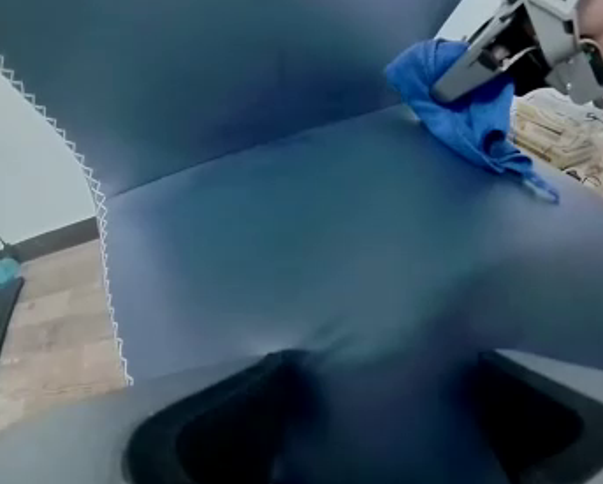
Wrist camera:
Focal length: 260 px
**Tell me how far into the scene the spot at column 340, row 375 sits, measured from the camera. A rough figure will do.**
0.11 m

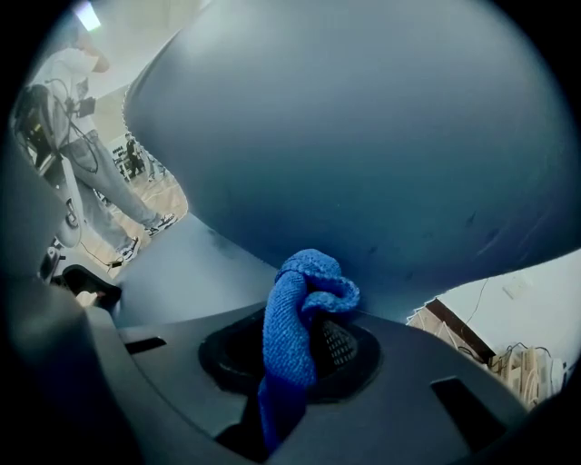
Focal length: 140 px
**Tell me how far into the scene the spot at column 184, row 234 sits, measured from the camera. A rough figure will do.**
0.20 m

